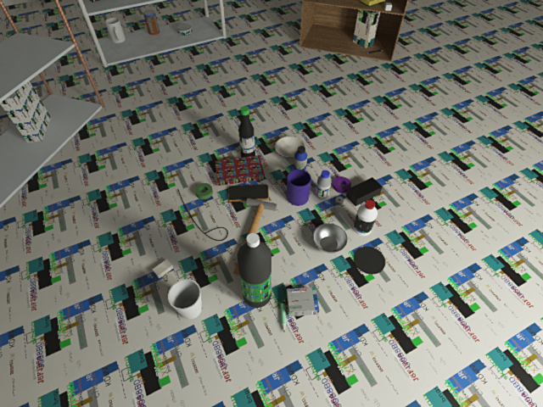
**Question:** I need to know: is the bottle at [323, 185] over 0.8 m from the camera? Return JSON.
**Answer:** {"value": true}

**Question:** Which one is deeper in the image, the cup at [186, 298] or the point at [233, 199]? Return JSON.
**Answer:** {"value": "point at [233, 199]"}

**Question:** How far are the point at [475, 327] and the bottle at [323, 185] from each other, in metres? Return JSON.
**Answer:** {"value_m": 0.63}

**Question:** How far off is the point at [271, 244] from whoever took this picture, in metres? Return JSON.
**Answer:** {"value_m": 1.21}

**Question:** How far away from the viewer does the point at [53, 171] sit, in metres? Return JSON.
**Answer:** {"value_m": 1.43}

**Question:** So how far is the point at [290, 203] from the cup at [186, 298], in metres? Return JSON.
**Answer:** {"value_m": 0.50}

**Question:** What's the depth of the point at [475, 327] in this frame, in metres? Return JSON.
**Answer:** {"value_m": 1.03}

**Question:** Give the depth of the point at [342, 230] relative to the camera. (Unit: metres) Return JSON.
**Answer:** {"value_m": 1.20}

